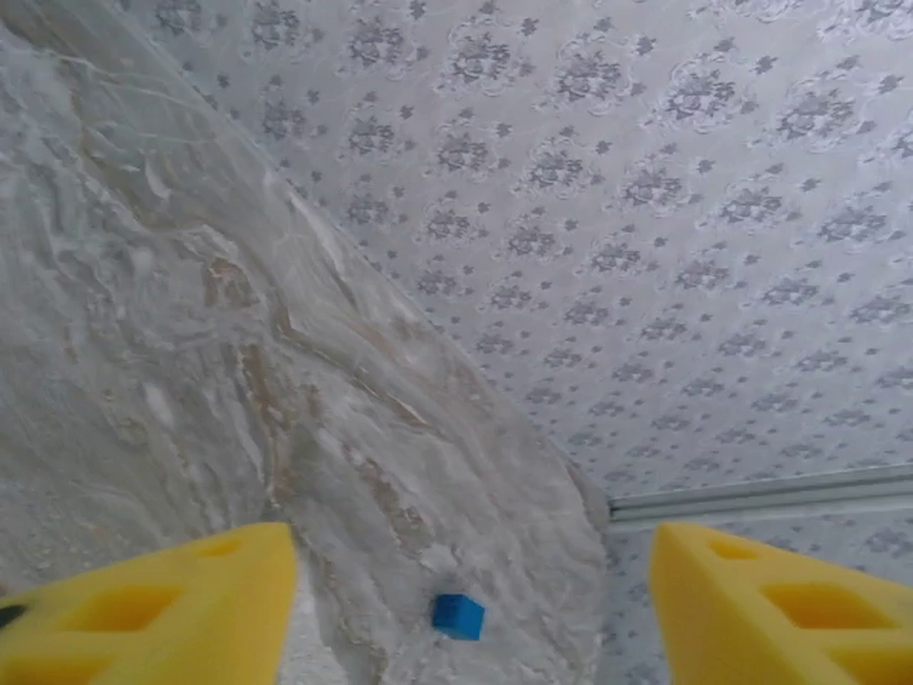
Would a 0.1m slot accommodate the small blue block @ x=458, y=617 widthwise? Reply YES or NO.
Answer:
YES
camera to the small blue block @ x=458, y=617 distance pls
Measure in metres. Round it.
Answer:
0.54
